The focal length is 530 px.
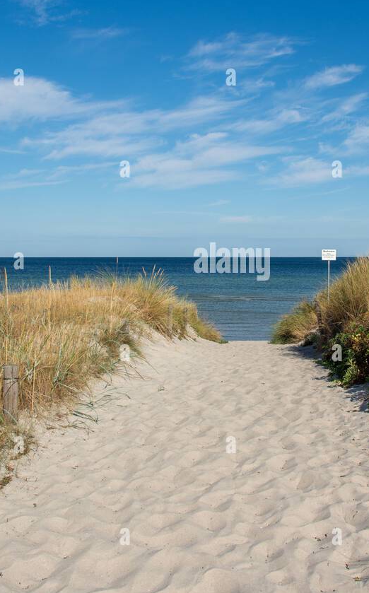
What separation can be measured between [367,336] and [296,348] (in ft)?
18.1

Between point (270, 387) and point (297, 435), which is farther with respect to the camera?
point (270, 387)

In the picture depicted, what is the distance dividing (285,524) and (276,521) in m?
0.10

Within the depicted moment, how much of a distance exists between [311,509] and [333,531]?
391 millimetres

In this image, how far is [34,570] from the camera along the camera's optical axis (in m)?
3.85

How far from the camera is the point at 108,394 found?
8.07 m

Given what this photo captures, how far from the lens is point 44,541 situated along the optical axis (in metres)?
4.19

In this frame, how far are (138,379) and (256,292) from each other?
34302 mm

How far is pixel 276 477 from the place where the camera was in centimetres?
523

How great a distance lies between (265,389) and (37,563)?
19.0 feet

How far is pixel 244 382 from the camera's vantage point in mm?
9737

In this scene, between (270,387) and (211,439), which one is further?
(270,387)

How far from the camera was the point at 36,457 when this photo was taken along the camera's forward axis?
570 cm

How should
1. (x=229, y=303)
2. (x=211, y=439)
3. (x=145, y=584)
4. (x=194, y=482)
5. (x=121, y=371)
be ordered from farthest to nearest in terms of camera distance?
(x=229, y=303)
(x=121, y=371)
(x=211, y=439)
(x=194, y=482)
(x=145, y=584)

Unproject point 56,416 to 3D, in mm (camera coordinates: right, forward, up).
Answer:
(-1554, 6680, -1489)

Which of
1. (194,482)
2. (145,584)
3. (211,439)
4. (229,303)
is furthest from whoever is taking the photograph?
(229,303)

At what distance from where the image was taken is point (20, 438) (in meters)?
5.75

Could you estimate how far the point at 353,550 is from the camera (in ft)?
12.7

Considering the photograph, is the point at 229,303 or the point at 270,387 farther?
the point at 229,303

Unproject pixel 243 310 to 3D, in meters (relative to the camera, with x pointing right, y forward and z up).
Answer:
(3.53, 31.11, -0.88)

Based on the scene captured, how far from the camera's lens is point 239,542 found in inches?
161

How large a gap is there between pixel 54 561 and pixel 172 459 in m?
2.03

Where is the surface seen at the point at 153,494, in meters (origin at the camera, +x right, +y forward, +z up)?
(-0.28, 4.96, -1.85)
